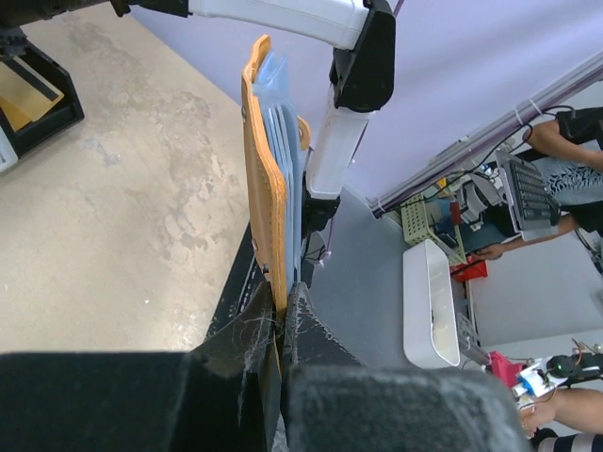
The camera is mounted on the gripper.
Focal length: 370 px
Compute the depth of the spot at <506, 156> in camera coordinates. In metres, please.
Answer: Estimated at 0.759 metres.
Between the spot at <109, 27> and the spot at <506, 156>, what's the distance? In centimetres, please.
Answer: That's roughly 82.7 centimetres.
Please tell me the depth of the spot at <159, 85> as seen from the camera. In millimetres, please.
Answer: 707 millimetres.
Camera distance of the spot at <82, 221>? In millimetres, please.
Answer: Depth: 487 millimetres.
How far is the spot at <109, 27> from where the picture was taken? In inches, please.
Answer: Somewhere near 27.1 inches.
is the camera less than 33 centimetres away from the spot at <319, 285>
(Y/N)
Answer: N
